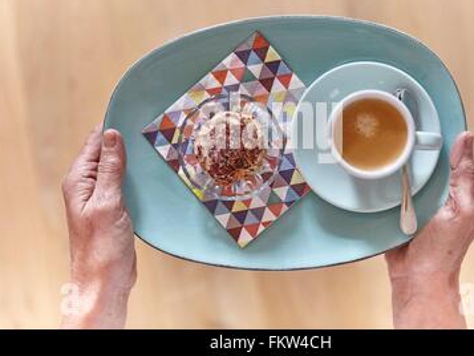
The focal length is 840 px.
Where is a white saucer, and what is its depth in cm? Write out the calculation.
Location: (333, 172)
Opposite edges: (353, 210), (367, 63)
Size in pixels = sqrt((367 - 353)^2 + (210 - 63)^2) = 148 px
Physical size: about 14.2 cm
Depth = focal length * physical size / size in pixels = 840 * 14.2 / 148 = 80.6 cm
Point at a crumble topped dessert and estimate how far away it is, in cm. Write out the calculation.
Location: (230, 146)
Opposite edges: (218, 183), (242, 113)
Size in pixels = sqrt((242 - 218)^2 + (183 - 113)^2) = 74 px
Physical size: about 7.2 cm
Depth = focal length * physical size / size in pixels = 840 * 7.2 / 74 = 81.7 cm
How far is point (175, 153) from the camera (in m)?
0.819
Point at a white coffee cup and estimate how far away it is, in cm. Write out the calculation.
Location: (410, 136)
Opposite edges: (328, 128), (441, 145)
Size in pixels = sqrt((441 - 328)^2 + (145 - 128)^2) = 114 px
Physical size: about 10.6 cm
Depth = focal length * physical size / size in pixels = 840 * 10.6 / 114 = 78.1 cm
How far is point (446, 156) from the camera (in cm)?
80.4
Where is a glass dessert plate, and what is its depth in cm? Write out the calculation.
Location: (230, 146)
Opposite edges: (206, 198), (252, 100)
Size in pixels = sqrt((252 - 206)^2 + (198 - 100)^2) = 108 px
Physical size: about 10.6 cm
Depth = focal length * physical size / size in pixels = 840 * 10.6 / 108 = 82.4 cm
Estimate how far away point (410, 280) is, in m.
0.847
